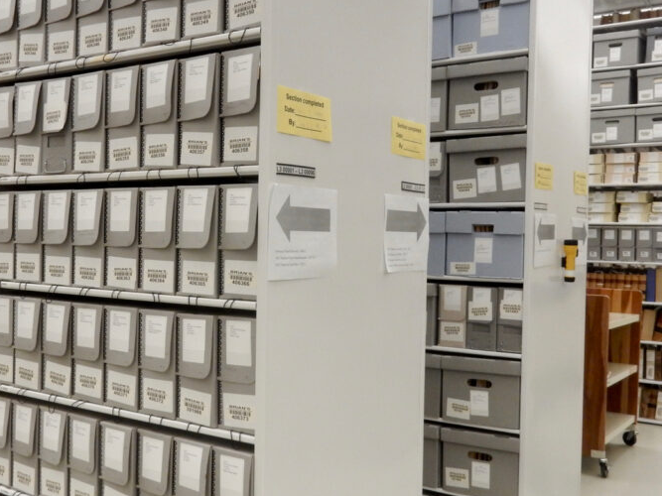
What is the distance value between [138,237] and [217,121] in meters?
0.36

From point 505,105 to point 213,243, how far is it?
1.59m

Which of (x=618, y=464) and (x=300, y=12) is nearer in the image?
(x=300, y=12)

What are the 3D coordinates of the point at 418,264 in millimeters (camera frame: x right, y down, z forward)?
(238, 45, 2122)

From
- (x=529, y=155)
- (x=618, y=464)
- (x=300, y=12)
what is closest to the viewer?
(x=300, y=12)

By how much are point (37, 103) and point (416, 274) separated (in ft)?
3.71

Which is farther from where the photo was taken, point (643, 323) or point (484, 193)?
point (643, 323)

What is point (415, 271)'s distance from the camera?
83.0 inches

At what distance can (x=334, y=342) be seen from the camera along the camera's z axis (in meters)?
1.78

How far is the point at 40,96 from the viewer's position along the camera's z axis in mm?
2028

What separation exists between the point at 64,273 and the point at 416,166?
1.00 m

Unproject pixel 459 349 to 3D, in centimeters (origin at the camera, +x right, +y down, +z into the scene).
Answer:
(49, 39, 299)

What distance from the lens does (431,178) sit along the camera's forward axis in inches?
123

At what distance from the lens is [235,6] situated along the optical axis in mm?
1692

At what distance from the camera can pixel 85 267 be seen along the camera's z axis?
1.96 m

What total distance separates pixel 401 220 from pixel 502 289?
995 millimetres

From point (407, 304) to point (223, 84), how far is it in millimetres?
781

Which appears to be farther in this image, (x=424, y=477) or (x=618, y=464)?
(x=618, y=464)

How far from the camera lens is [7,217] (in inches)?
82.5

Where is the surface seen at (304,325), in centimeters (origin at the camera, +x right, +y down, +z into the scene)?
(-6, 17, 168)

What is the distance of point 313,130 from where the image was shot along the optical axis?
1.68m

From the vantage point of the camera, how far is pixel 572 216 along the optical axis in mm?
3178

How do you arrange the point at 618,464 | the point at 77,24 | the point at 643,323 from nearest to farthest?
the point at 77,24
the point at 618,464
the point at 643,323
